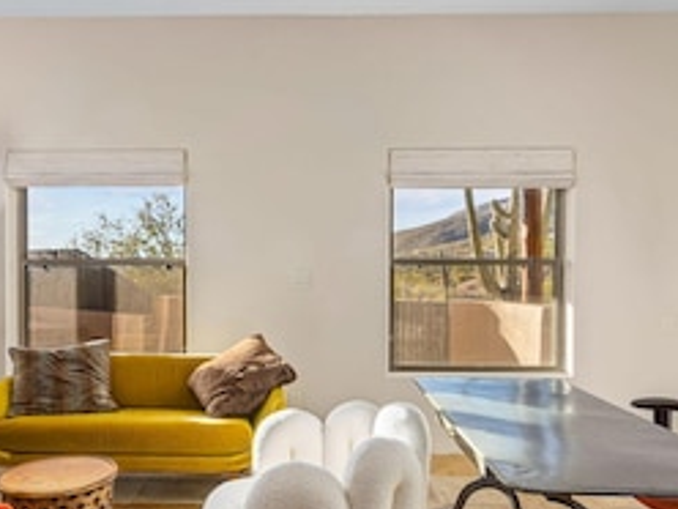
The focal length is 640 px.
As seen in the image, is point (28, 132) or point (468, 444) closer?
point (468, 444)

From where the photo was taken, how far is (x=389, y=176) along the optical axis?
4198 millimetres

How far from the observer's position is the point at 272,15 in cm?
417

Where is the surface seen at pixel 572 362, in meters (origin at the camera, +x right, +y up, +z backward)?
(1.49, -0.72, -4.29)

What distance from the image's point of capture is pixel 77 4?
3.86 metres

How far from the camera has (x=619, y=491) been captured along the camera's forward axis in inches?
63.6

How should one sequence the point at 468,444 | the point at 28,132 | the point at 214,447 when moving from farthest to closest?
the point at 28,132, the point at 214,447, the point at 468,444

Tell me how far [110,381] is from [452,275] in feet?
7.59

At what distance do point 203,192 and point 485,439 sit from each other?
8.87 feet

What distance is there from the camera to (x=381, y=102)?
4.23 meters

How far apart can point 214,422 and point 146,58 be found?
2.40 metres

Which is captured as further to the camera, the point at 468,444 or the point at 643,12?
the point at 643,12

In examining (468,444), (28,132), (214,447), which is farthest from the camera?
(28,132)

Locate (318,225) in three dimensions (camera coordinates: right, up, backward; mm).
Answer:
(-165, 174, -4192)

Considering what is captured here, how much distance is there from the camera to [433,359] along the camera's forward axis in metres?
4.33

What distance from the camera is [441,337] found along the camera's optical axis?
14.3 ft

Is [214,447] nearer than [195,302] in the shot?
Yes

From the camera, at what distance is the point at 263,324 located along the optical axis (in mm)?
4165

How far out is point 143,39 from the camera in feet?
13.6

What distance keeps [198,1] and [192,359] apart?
2194 mm

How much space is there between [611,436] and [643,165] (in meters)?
2.73

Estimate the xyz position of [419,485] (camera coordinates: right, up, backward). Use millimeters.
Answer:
(249, -764, -2093)

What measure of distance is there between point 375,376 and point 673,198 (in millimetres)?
2233
